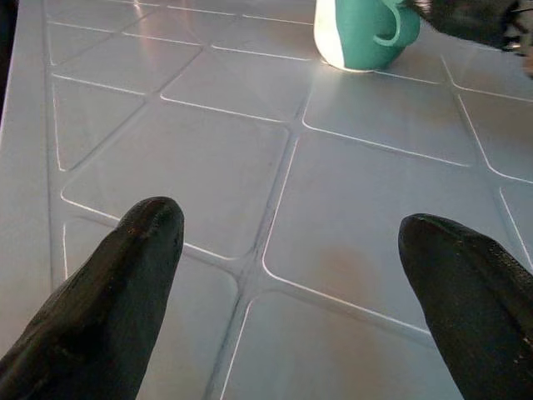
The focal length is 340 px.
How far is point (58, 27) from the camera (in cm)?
34.3
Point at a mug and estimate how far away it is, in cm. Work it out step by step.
Pixel: (361, 35)
Edge pixels: (314, 35), (417, 35)
Size in the image = 417 - 314 = 103 px
Real size: about 7.7 cm
Depth = focal length * real size / size in the image = 340 * 7.7 / 103 = 25.4 cm
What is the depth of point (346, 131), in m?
0.204
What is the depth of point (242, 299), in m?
0.120
